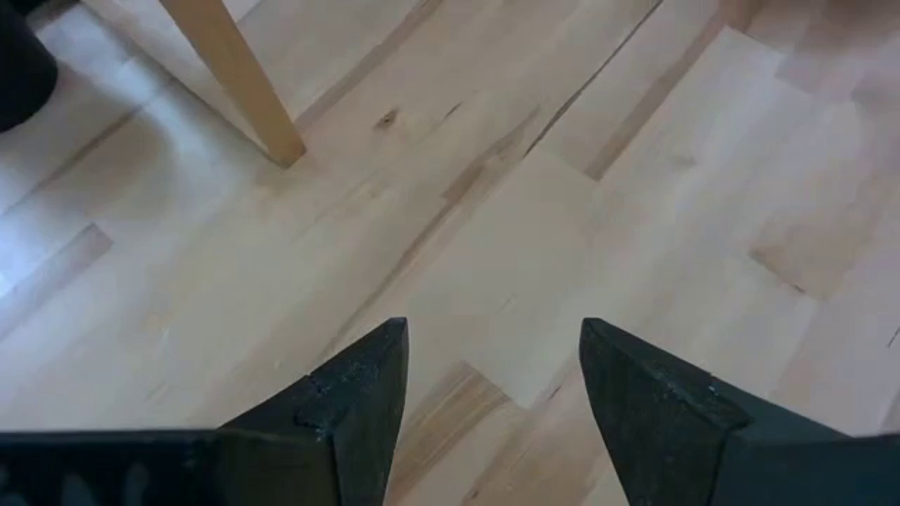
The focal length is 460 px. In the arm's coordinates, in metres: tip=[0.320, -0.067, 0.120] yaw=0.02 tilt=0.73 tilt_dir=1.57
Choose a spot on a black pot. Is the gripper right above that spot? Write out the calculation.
Black pot: pixel (26, 61)
Spot straight below the gripper: (472, 390)
Offset right in the picture ≈ -0.281 m
Offset up in the picture ≈ 0.201 m
Picture right, in the arm's axes = (cos(yaw), sin(yaw)) = (cos(0.02), sin(0.02)) = (1.000, 0.020)
Picture up, in the arm's axes = (-sin(yaw), cos(yaw)) = (-0.020, 1.000)
Move = offset right × picture right + offset up × picture up = -0.281 × (1.000, 0.020) + 0.201 × (-0.020, 1.000) = (-0.285, 0.195) m
Target = tip + move = (0.320, -0.067) + (-0.285, 0.195) = (0.035, 0.128) m
Distance to move = √((-0.285)² + 0.195²) = 0.345 m
Lined up (within 0.02 m)? 0.345 ≥ 0.02, so no
